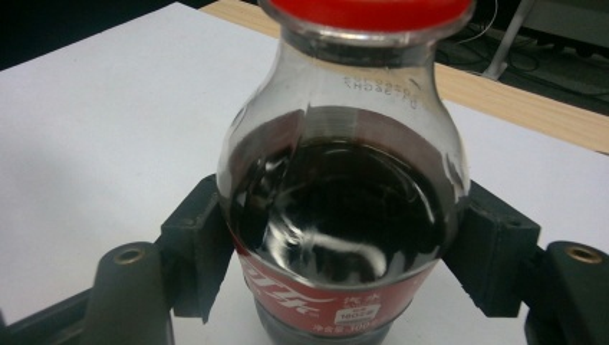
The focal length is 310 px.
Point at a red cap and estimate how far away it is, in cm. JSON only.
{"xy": [385, 16], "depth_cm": 5.0}
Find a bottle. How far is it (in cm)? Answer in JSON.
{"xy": [343, 176], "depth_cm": 6.3}
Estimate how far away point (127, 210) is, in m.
0.217
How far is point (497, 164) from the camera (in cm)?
23.9
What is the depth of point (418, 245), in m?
0.067
